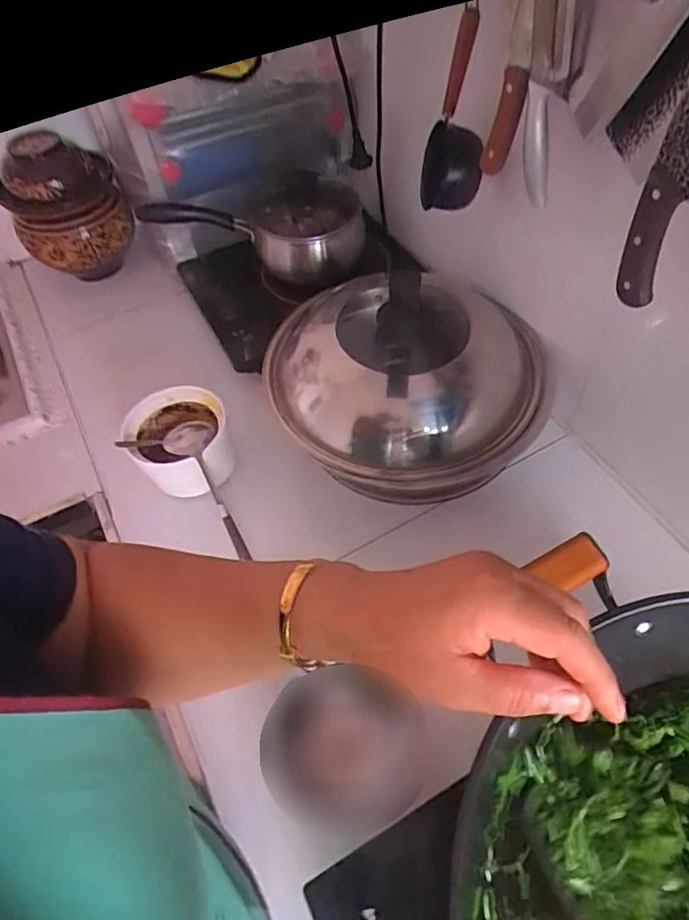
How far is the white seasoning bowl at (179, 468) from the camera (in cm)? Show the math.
Endpoints: (121, 440), (231, 440)
Actual span ≈ 14.3 cm
Span in pixels = 231 − 121 = 110 px
Focal length ≈ 570 px
Distance = focal length × actual span / span in pixels = 570 × 14.3 / 110 = 74.1 cm
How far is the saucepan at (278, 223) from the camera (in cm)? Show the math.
Endpoints: (141, 222), (344, 182)
Actual span ≈ 34.1 cm
Span in pixels = √((344 − 141)² + (222 − 182)²) = 207 px
Distance = focal length × actual span / span in pixels = 570 × 34.1 / 207 = 93.9 cm
